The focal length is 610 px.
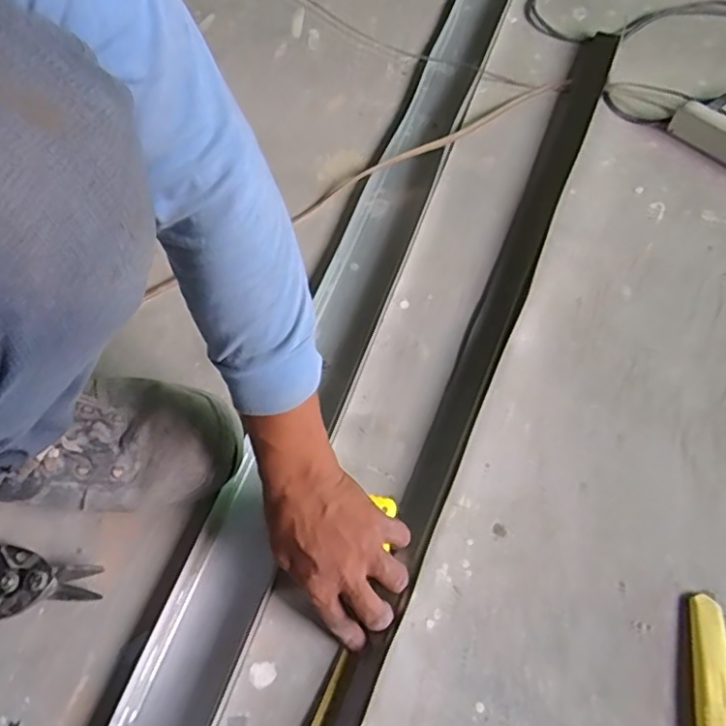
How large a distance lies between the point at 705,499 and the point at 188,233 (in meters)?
0.52

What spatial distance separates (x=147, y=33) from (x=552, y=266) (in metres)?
0.54

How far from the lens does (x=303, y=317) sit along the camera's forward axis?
40.6cm

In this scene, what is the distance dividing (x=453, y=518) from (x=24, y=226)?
472mm

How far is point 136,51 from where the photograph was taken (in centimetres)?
25.8

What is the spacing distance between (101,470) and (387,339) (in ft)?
1.03

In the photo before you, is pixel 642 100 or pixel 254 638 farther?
pixel 642 100

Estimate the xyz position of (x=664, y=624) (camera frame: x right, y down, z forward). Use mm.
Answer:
(250, 219, 542)

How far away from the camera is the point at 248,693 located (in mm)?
492

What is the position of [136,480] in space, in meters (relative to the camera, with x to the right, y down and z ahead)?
(-0.201, 0.103, 0.521)

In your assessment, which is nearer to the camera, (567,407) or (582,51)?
(567,407)

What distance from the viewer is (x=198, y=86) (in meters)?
0.30

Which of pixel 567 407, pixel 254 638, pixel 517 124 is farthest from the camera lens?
pixel 517 124

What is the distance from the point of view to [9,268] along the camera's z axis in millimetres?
177

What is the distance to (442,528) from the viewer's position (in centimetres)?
56.2

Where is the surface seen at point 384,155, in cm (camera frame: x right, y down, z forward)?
(2.5, -26.8, 78.2)

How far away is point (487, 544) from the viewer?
563 mm

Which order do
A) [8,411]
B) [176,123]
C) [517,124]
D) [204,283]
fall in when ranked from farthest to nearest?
[517,124]
[204,283]
[176,123]
[8,411]

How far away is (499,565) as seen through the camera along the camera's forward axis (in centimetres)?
55.6

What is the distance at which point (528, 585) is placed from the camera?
1.806ft

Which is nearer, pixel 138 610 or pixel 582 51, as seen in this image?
pixel 138 610

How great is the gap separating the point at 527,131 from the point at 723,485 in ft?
1.58

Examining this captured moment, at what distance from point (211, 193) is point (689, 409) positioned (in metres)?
0.52
